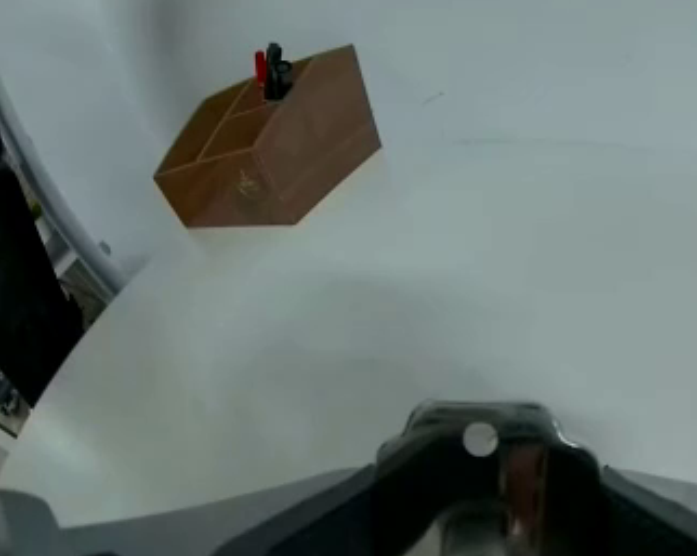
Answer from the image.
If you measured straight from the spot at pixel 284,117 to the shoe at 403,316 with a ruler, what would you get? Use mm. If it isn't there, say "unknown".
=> unknown
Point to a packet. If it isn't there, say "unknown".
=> unknown
Where in the image can you see the box? If it isn't there, say "unknown".
=> 269,139
Give an estimate of the distance between the spot at pixel 226,401 and the spot at pixel 594,50. Use mm.
=> 388 millimeters
